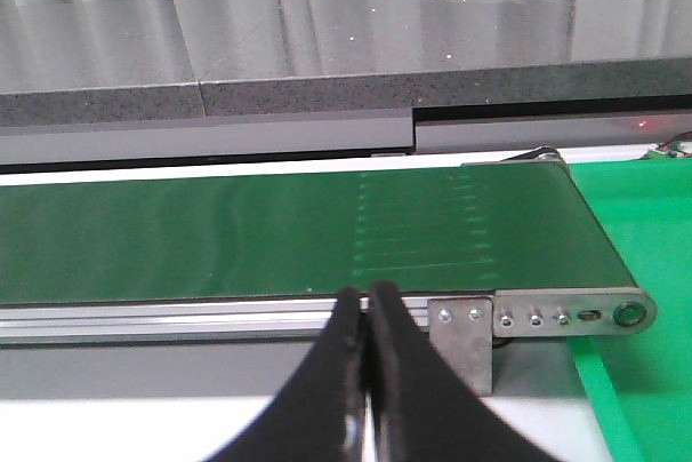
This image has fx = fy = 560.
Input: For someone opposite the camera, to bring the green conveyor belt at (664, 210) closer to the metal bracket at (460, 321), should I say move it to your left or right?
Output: Right
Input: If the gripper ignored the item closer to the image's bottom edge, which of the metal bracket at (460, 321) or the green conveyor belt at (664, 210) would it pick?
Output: The green conveyor belt
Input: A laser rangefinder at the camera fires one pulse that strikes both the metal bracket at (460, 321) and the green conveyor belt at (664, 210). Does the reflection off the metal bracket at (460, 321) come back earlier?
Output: Yes
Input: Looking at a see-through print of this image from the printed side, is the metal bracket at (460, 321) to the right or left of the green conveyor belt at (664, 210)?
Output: Left
